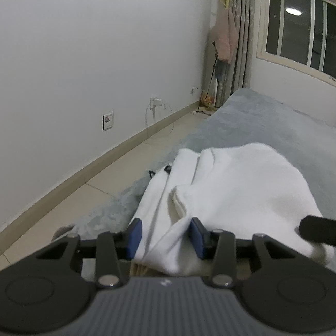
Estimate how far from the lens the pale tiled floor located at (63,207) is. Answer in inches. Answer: 34.6 in
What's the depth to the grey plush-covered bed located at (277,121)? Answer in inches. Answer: 33.2 in
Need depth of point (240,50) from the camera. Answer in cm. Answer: 197.1 cm
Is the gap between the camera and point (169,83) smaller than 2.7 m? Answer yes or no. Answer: Yes
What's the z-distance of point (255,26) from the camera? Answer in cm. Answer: 181.5 cm
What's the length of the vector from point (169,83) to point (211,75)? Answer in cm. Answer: 96.9 cm
